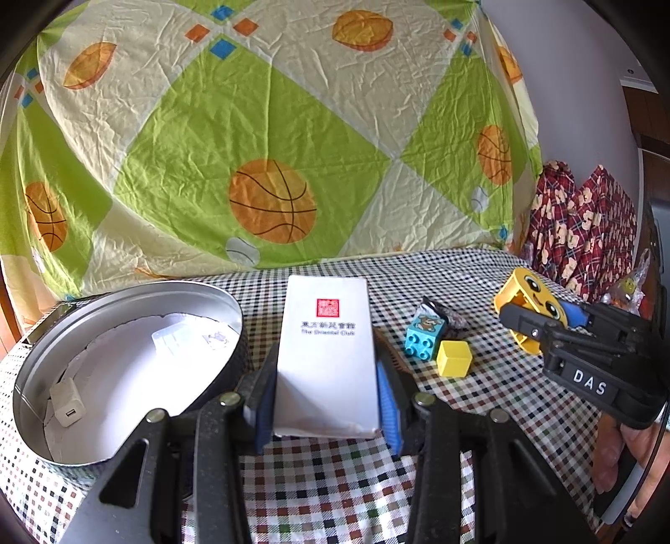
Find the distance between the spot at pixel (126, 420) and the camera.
Maybe 5.9 in.

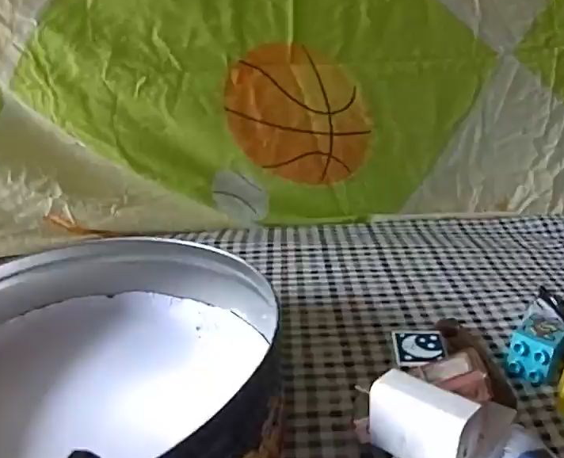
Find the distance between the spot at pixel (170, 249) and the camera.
Maybe 14.1 in.

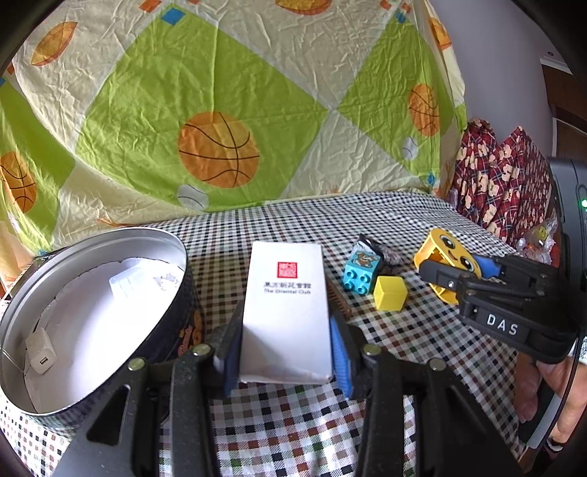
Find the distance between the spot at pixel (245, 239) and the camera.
Maybe 13.8 in.

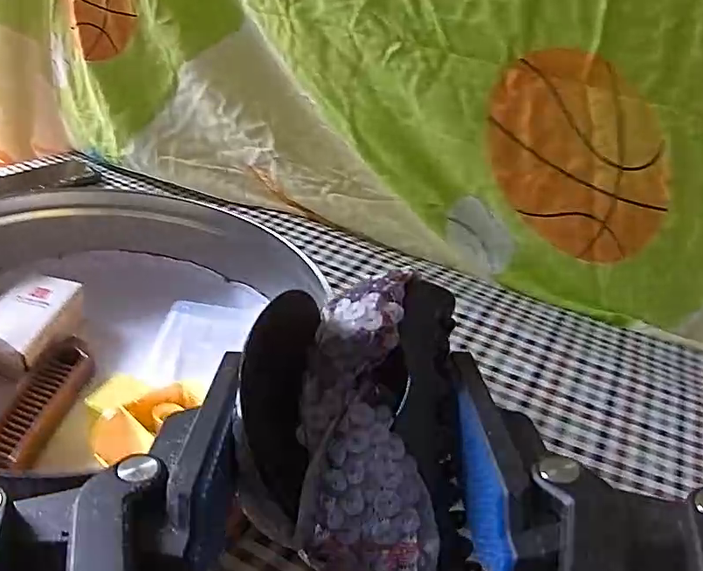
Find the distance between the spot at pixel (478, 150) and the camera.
Maybe 15.6 in.

